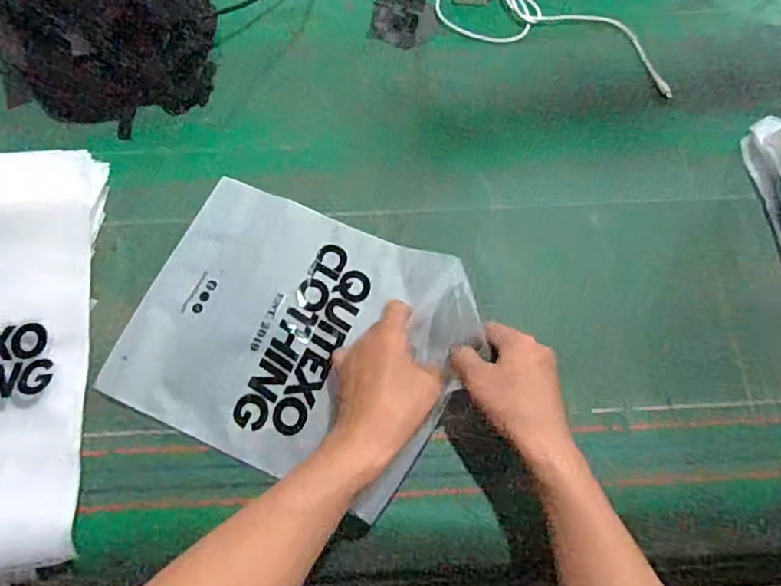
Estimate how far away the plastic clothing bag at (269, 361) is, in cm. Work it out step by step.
Endpoints: (162, 265), (444, 407)
True size ≈ 29.7 cm
Size in pixels = √((444 - 162)² + (407 - 265)²) = 316 px
Focal length ≈ 610 px
Distance from the camera = focal length × true size / size in pixels = 610 × 29.7 / 316 = 57.3 cm
